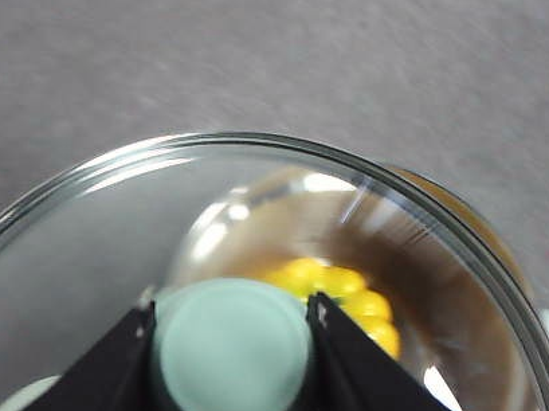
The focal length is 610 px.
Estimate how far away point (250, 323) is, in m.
0.10
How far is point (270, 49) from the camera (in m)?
0.54
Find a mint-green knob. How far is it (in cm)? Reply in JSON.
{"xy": [232, 340], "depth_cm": 10.3}
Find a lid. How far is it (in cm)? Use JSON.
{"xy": [298, 216], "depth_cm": 17.1}
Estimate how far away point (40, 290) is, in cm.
15.3
